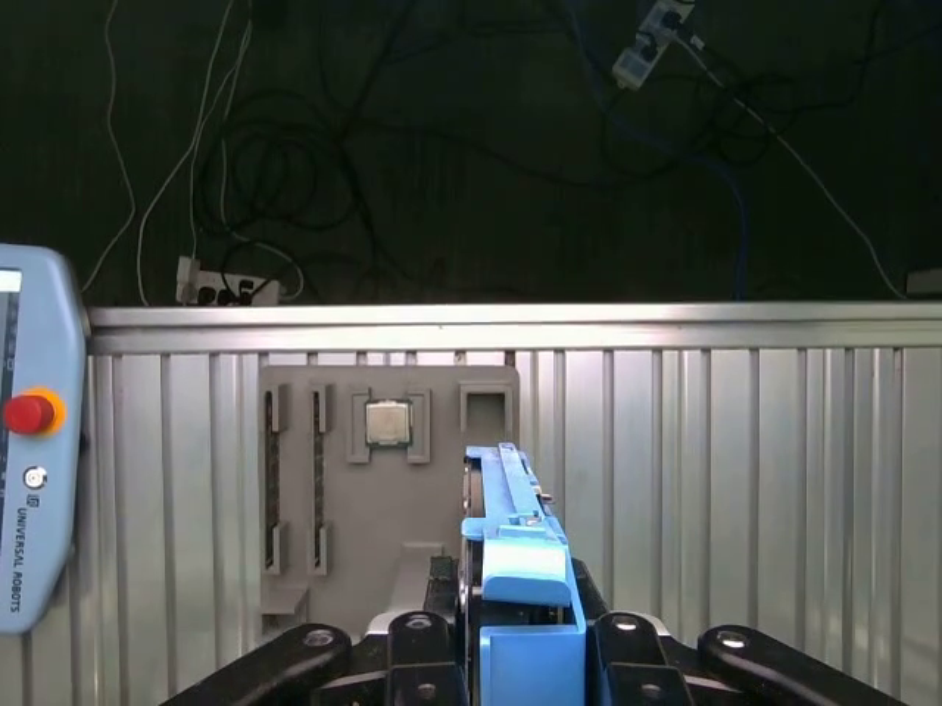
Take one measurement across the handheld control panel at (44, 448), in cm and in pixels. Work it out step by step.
Real size: about 27.9 cm
Opposite edges: (44, 247), (44, 612)
Size in pixels = 612 - 247 = 365 px
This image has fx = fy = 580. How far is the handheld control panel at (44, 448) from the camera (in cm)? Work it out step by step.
Distance from the camera = focal length * real size / size in pixels = 580 * 27.9 / 365 = 44.3 cm
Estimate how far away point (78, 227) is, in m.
1.286
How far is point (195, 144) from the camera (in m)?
1.280
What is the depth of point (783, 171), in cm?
130.7
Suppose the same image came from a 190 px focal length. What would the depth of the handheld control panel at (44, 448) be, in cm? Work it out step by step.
Distance from the camera = focal length * real size / size in pixels = 190 * 27.9 / 365 = 14.5 cm
